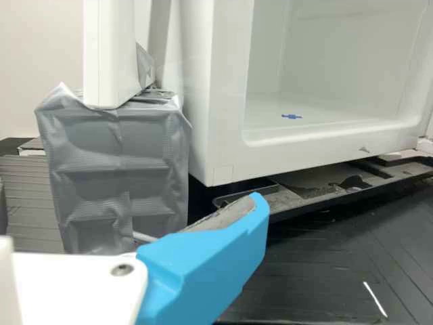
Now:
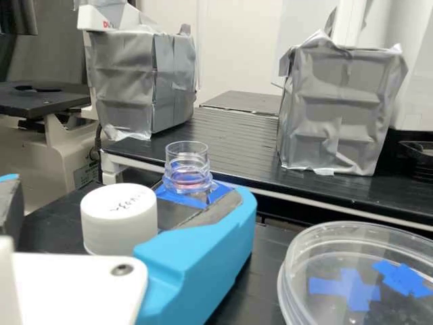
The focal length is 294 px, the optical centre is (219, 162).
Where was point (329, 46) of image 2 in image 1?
[79, 106]
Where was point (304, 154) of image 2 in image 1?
[93, 240]
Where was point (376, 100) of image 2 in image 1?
[164, 166]
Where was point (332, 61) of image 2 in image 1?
[91, 124]
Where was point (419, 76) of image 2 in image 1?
[218, 125]
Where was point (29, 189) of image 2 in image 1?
out of view
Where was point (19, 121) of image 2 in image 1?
out of view
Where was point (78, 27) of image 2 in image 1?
out of view
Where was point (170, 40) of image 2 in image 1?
out of view
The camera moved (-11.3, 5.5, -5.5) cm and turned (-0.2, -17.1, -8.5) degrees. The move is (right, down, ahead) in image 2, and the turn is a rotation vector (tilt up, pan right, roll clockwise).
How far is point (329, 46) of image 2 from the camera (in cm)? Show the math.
Match in image 1: (79, 106)
Lens distortion: small
With the camera's turn undone = (79, 106) rotated by (0.2, 17.1, 8.5) degrees = (184, 97)
Disparity in x = 184 - 329 = -145 px
Pixels from centre = 184 - 219 = -35 px
Depth = (focal length * move right - pixels from centre * move ahead) / disparity = (294 * (-11.3) - (-35) * (-5.5)) / (-145) = (-3322.2 - 192.5) / (-145) = -3514.7 / (-145) = 24.2 cm
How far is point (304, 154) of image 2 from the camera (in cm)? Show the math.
Match in image 1: (93, 240)
Lens distortion: small
With the camera's turn undone = (93, 240) rotated by (0.2, 17.1, 8.5) degrees = (178, 221)
Disparity in x = 178 - 304 = -126 px
Pixels from centre = 178 - 219 = -41 px
Depth = (focal length * move right - pixels from centre * move ahead) / disparity = (294 * (-11.3) - (-41) * (-5.5)) / (-126) = (-3322.2 - 225.5) / (-126) = -3547.7 / (-126) = 28.2 cm
